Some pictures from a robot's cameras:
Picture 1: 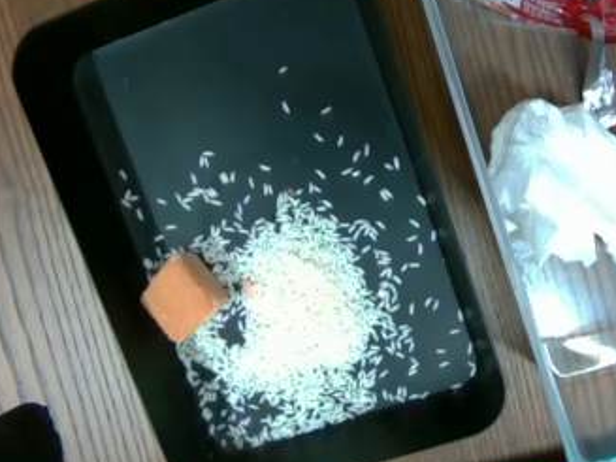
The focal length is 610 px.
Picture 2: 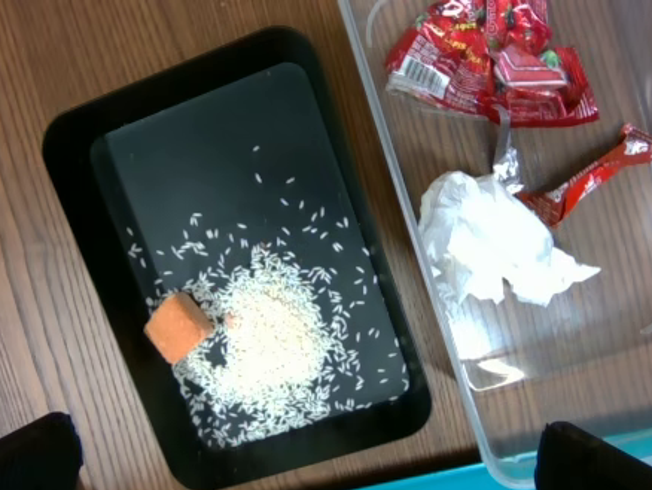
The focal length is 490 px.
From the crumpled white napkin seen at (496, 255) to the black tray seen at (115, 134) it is 266 mm.
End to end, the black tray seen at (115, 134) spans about 276 mm.
